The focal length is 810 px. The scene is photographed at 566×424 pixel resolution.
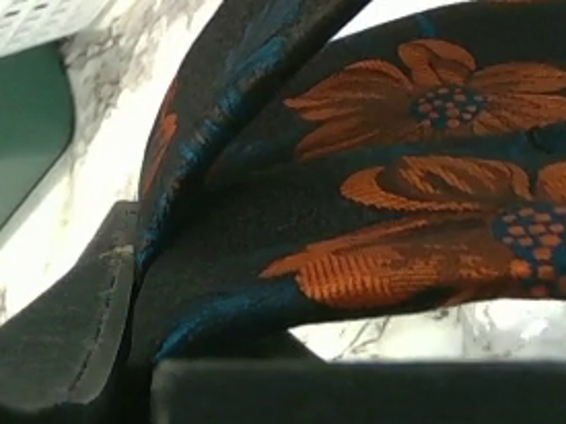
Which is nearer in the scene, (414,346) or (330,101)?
(330,101)

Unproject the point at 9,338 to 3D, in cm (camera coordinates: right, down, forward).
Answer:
(-2.9, 1.3, 8.5)

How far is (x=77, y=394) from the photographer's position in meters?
0.07

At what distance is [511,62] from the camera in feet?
0.41

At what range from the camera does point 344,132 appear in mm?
117

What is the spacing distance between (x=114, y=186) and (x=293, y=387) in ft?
1.19

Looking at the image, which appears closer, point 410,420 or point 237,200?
point 410,420

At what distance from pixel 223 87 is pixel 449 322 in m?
0.16

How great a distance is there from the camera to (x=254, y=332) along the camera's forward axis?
0.286ft

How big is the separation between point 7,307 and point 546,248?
0.48m

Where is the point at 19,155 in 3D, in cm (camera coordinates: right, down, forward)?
(-13.4, -2.8, 39.9)

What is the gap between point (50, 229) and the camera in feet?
1.49

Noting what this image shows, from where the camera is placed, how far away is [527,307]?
22.1 cm

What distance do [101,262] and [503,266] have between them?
54 millimetres

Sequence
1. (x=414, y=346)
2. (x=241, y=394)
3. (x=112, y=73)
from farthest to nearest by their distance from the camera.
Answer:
(x=112, y=73)
(x=414, y=346)
(x=241, y=394)

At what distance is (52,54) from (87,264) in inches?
12.73

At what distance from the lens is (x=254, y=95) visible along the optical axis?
0.315ft

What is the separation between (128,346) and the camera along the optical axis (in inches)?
3.36

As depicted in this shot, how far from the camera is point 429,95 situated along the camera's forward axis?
121 mm

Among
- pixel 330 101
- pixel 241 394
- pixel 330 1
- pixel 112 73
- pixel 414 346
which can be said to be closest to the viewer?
pixel 241 394

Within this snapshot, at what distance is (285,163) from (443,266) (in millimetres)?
34

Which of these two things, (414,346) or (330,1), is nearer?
(330,1)

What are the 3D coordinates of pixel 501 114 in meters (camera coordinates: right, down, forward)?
(0.031, -0.014, 0.118)
